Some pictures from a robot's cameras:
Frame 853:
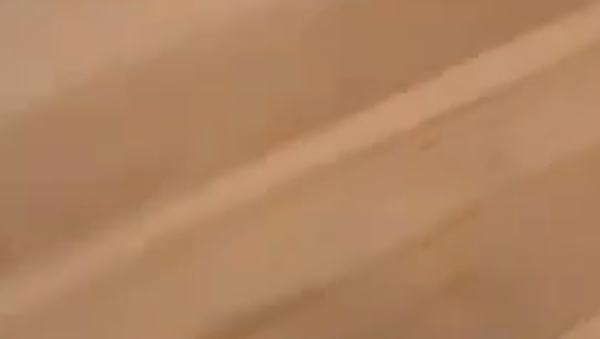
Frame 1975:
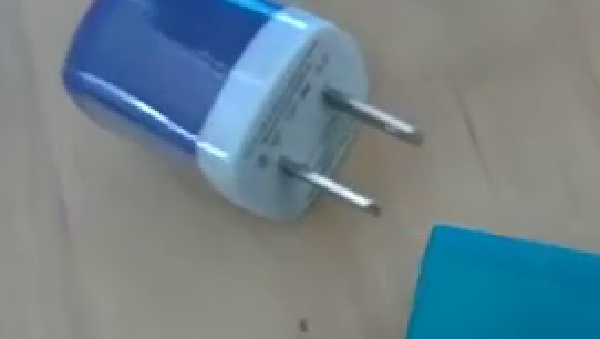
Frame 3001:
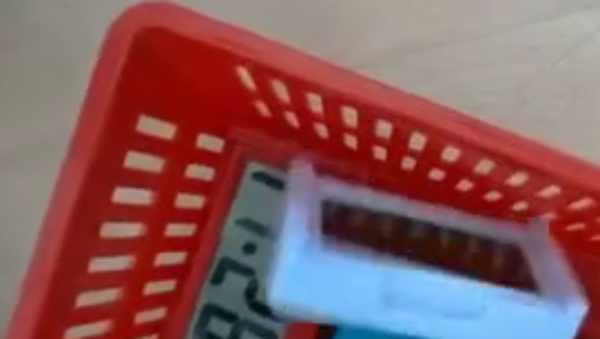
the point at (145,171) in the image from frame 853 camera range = 23 centimetres
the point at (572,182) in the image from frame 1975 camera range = 11 centimetres
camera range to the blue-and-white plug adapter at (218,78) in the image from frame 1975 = 10 centimetres
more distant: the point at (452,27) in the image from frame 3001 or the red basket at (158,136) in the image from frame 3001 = The point at (452,27) in the image from frame 3001
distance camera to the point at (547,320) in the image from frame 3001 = 13 centimetres
